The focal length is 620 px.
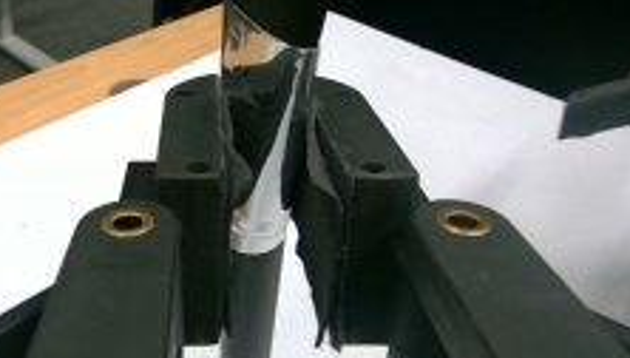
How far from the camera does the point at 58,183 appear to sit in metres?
0.380

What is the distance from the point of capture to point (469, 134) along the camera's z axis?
515 millimetres

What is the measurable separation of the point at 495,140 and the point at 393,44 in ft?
0.548

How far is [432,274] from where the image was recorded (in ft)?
0.244

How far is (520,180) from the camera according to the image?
476mm

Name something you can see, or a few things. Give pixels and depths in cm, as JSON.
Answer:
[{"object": "makeup brush", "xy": [268, 98], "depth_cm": 9.1}]

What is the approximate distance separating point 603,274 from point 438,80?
235 millimetres

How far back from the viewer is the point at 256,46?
3.44 inches

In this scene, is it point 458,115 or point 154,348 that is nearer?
point 154,348

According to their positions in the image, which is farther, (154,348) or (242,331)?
(242,331)

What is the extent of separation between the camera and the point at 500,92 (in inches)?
22.97

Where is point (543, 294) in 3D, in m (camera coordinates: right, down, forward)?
(0.023, 0.012, 0.069)

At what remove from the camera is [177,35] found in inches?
24.16

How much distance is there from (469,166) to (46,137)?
0.310 m

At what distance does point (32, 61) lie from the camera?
172.8 cm

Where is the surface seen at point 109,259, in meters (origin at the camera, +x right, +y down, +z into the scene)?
(-0.023, 0.009, 0.067)

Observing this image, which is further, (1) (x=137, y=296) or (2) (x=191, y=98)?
(2) (x=191, y=98)

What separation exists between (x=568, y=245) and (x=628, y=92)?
0.425ft
